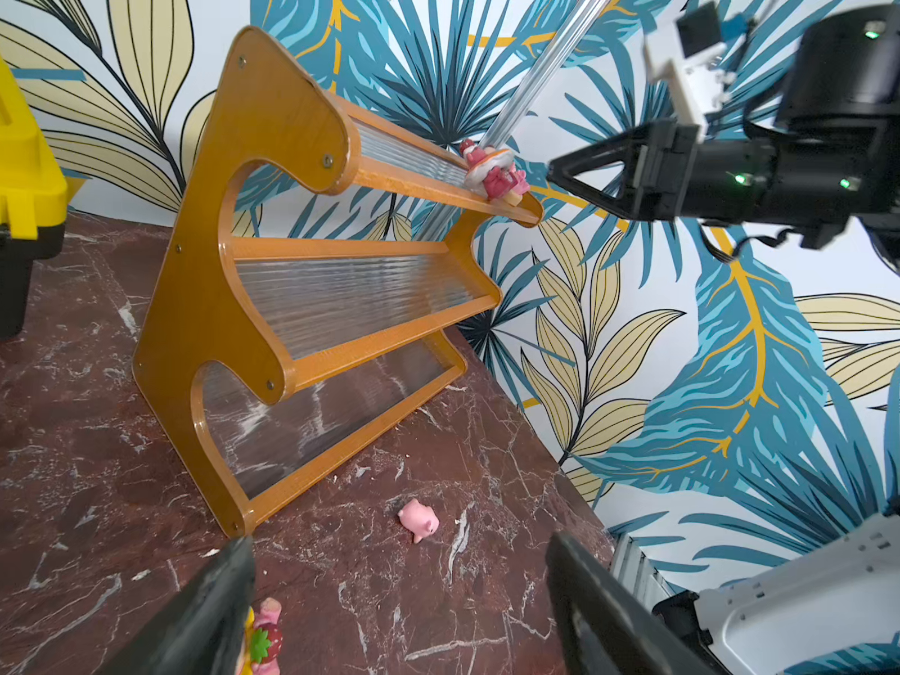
How much up-down offset separates the pink toy at (496, 179) from the TCP's approach line in the tool frame? Reply in plain English.

0.047 meters up.

Approach-axis distance from fingertips to the pink toy at (496, 179), please. Reply in plain English.

Something like 0.359 meters.

Before grasping the pink toy at (496, 179), does the gripper need to go left? Answer yes or no.

No

